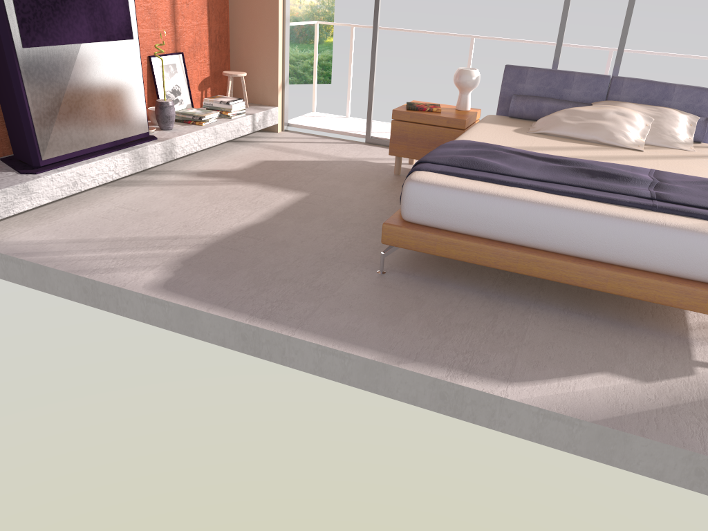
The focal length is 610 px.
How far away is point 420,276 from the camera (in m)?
3.52

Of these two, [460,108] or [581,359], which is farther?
[460,108]

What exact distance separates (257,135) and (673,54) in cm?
404

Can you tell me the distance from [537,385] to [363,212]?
2157 millimetres

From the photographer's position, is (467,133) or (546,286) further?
(467,133)

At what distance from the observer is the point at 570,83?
494 cm

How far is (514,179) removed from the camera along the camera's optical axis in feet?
11.1

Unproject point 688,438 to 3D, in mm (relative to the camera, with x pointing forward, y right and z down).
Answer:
(2361, 1287, 664)

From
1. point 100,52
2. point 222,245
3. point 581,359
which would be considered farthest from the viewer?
point 100,52

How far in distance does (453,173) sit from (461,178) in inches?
2.6

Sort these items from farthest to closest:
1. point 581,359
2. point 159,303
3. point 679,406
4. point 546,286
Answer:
point 546,286 → point 159,303 → point 581,359 → point 679,406

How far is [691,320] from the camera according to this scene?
3235mm

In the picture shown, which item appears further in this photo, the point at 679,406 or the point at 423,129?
the point at 423,129

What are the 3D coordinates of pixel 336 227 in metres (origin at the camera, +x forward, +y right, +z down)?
(4.15, -0.12, -0.26)

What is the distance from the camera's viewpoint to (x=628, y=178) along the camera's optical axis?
335 cm

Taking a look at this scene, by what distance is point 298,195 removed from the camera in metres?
4.71

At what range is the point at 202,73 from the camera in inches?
239

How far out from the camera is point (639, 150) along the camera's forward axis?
4.25 m

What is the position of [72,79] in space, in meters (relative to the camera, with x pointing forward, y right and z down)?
(4.09, -1.88, -1.24)

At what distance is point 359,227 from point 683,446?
240 centimetres

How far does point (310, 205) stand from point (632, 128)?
93.9 inches

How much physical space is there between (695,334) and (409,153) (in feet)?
9.06

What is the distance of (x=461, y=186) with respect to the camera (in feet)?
10.7
